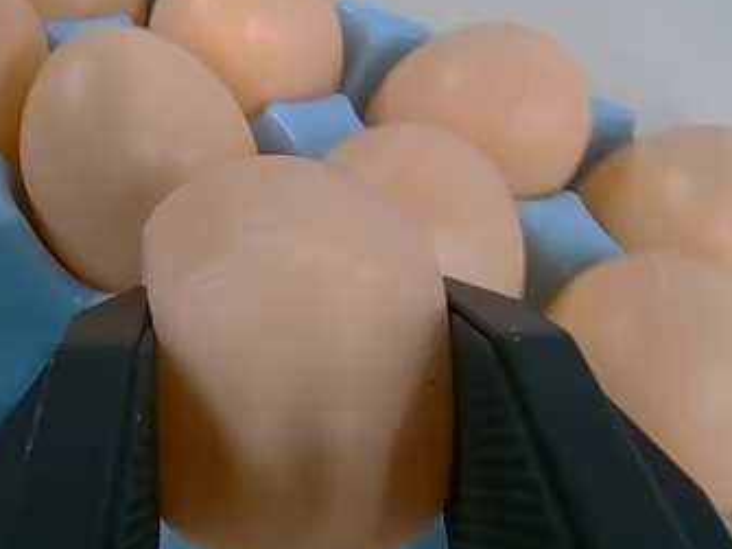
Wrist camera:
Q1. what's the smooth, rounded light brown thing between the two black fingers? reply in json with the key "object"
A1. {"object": "egg"}

Q2. Assess if the surface at [269, 342] is at a larger distance from the camera than the surface at [204, 82]. Return a boolean.
A2. False

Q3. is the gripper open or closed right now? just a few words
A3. closed around an object

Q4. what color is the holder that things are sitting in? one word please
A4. blue

Q5. Now find how far the egg at [293, 366] is from the surface at [525, 438].
A5. 0.021 m.

Q6. For the surface at [12, 197] and the egg at [293, 366], whose distance to the camera is larger?
A6. The surface at [12, 197].

